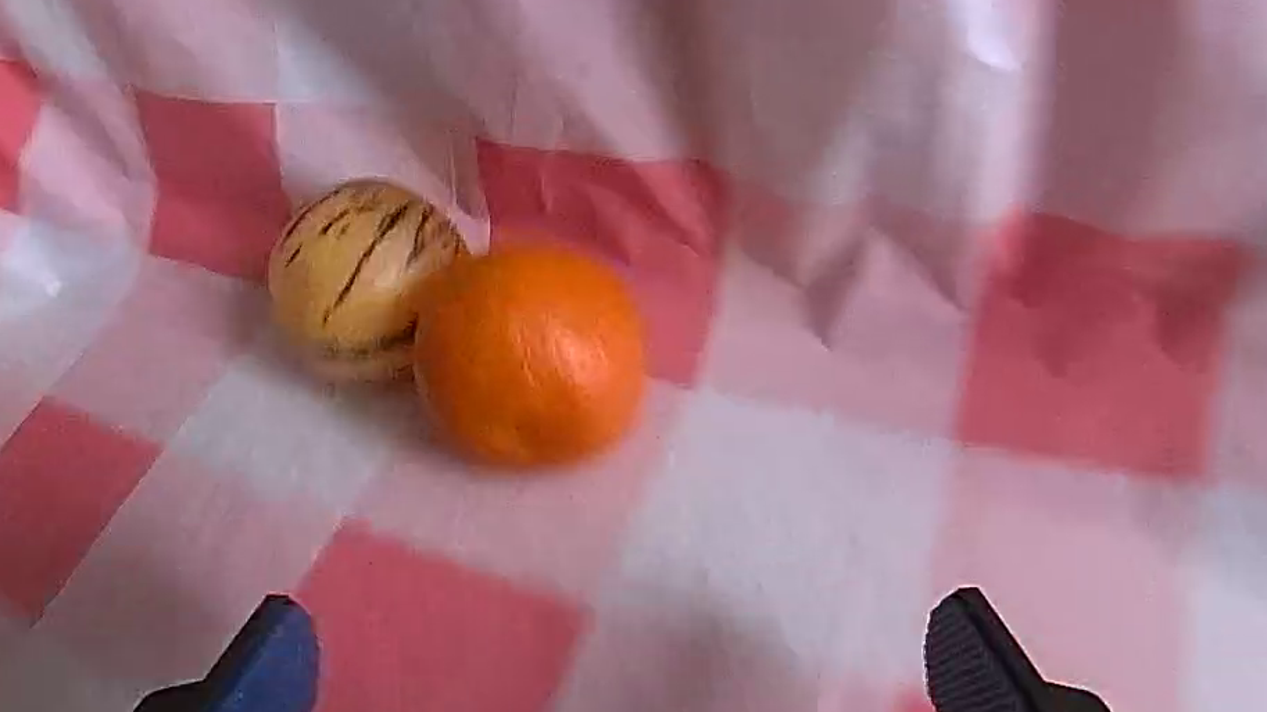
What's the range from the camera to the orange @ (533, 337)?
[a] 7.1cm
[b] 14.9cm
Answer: b
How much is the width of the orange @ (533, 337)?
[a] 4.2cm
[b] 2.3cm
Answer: a
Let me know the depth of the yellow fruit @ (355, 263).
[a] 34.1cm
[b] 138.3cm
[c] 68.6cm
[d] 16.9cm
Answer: d
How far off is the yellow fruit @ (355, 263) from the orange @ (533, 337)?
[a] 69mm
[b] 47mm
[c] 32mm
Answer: b
